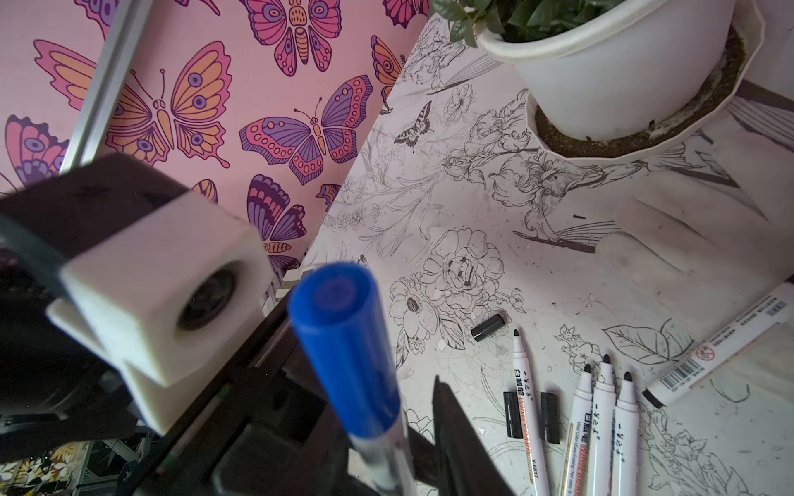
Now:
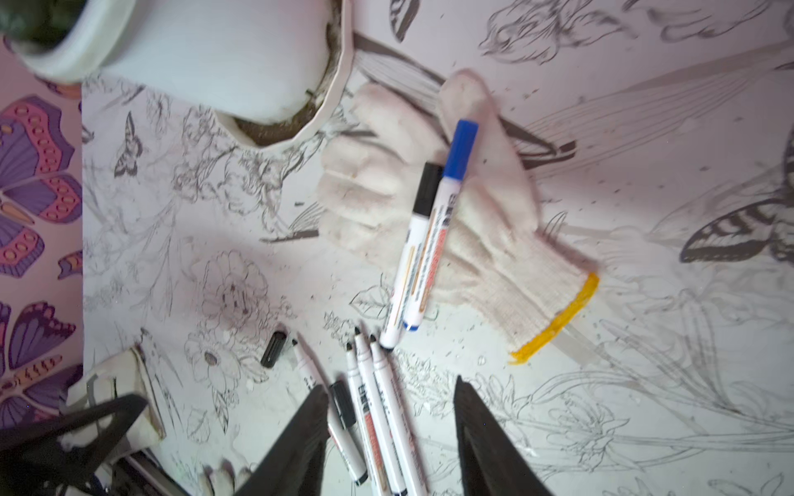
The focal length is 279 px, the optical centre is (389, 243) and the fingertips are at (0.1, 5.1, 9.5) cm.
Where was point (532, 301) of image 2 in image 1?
out of view
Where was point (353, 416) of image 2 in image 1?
[557, 436]
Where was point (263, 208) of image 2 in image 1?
[531, 207]
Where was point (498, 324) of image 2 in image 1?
out of view
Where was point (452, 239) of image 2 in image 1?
out of view
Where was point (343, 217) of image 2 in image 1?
[646, 247]
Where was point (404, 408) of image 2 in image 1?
[639, 469]
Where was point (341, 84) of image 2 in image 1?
[699, 125]
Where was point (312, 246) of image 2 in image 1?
[577, 258]
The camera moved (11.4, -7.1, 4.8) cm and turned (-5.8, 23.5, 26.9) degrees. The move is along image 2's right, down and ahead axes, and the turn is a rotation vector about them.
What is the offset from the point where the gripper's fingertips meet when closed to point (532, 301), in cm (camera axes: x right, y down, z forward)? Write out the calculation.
In image 1: out of view, so can't triangulate
Estimated depth ≈ 17.6 cm
Right of the camera ≈ 9.0 cm
Down from the camera ≈ 3.5 cm
Offset = (right, down, depth) - fingertips = (9.0, 3.5, 17.6) - (0.1, 5.1, 9.5) = (8.9, -1.6, 8.1) cm
Between the fingers? no
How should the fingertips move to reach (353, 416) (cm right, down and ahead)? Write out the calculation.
In image 1: (557, 436)
Lens distortion: small
Without the rotation = (557, 436) rotated by (5.8, -23.5, -26.9) degrees = (471, 318)
Disparity in x = 471 - 353 = 118 px
Pixels from centre = 471 - 389 = 82 px
Depth = (focal length × move right - pixels from centre × move ahead) / disparity = (279 × 11.4 - 82 × 4.8) / 118 = (3180.6 - 393.6) / 118 = 2787 / 118 = 23.6 cm
Right of the camera ≈ -3.1 cm
Down from the camera ≈ 13.7 cm
Offset = (right, down, depth) - fingertips = (-3.1, 13.7, 23.6) - (0.1, 5.1, 9.5) = (-3.2, 8.6, 14.1) cm
Between the fingers? no
